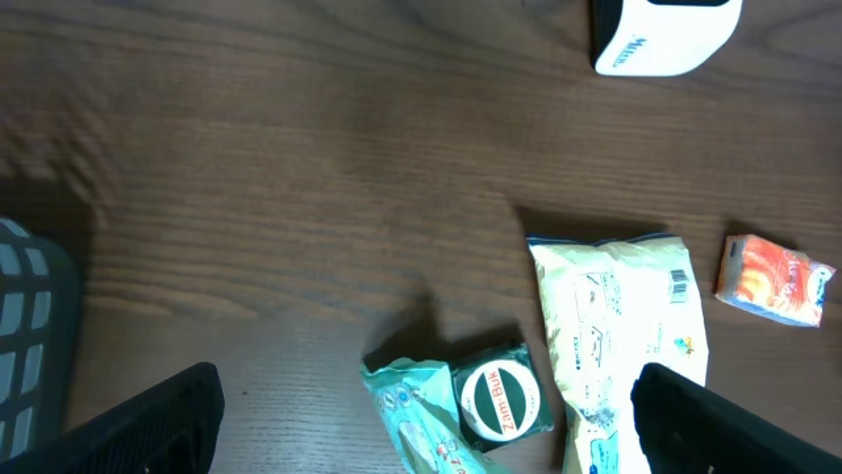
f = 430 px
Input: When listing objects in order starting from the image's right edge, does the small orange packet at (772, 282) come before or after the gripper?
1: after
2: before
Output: 2
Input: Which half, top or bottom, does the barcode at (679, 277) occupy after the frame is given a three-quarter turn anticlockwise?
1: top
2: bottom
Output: 2
